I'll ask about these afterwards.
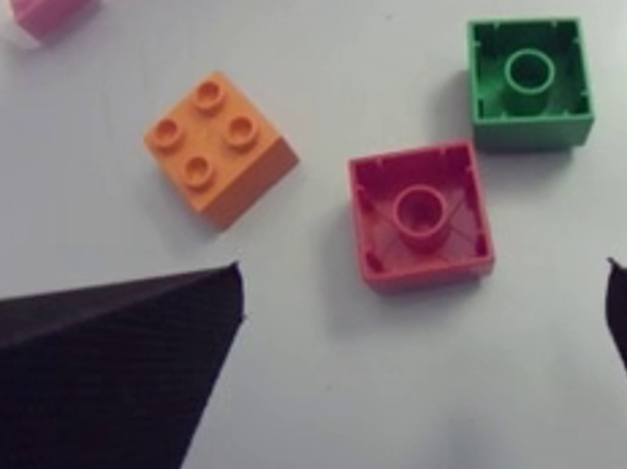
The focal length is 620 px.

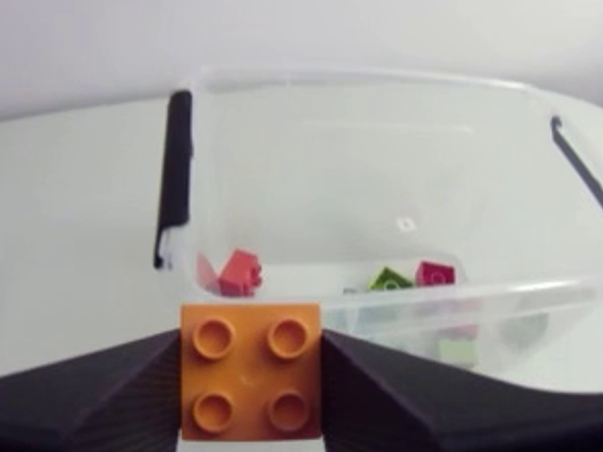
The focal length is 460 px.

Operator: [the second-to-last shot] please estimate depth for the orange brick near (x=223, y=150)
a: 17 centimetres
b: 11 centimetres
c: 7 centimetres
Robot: a: 17 centimetres
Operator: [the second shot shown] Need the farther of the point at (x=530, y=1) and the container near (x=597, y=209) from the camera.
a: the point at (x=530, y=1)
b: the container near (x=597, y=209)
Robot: a: the point at (x=530, y=1)
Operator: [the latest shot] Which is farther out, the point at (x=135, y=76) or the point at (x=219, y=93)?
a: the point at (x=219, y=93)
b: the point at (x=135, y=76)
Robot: b: the point at (x=135, y=76)
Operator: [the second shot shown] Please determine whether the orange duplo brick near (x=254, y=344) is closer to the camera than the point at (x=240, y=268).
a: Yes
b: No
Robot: a: Yes
